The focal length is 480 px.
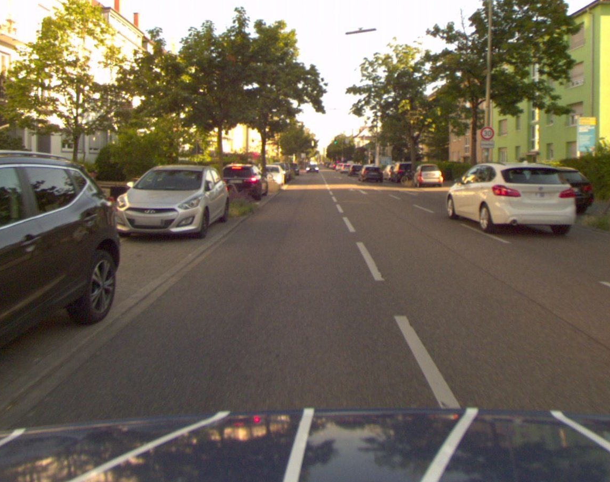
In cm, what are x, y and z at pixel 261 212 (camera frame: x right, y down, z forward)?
(-150, -102, 1658)

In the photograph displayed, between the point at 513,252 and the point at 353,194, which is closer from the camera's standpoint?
the point at 513,252

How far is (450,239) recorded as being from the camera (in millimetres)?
10216

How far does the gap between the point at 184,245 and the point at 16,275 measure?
6417mm

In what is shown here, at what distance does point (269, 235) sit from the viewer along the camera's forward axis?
36.9 ft

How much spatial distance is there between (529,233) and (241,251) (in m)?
5.38

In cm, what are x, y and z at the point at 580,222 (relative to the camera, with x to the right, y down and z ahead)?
(506, -37, 889)

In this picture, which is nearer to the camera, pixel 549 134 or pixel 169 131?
pixel 169 131

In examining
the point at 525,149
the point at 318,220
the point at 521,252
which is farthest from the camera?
the point at 525,149

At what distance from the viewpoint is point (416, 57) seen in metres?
33.3

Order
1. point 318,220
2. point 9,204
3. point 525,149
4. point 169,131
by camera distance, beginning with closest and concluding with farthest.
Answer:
point 9,204
point 318,220
point 169,131
point 525,149

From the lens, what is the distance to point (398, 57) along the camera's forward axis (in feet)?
112

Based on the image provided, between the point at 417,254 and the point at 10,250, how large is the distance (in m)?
6.61

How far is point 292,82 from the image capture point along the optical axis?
977 inches

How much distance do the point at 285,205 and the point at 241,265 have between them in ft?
36.8

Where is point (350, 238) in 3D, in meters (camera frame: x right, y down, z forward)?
(0.98, -0.10, 10.56)

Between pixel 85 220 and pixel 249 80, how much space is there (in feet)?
31.5

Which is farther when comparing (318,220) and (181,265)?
(318,220)

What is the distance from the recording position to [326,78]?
1019 inches

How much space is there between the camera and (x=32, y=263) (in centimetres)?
359

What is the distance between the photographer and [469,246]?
9.49m

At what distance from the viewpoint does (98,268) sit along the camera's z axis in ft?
16.3

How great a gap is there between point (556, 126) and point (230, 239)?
110ft
